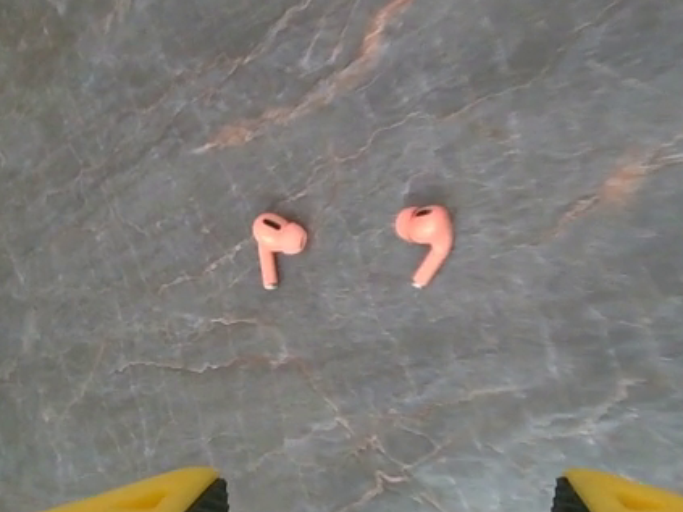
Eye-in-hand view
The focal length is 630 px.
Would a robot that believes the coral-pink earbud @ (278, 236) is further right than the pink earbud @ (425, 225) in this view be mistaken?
yes
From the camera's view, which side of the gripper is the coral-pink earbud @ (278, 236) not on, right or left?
right
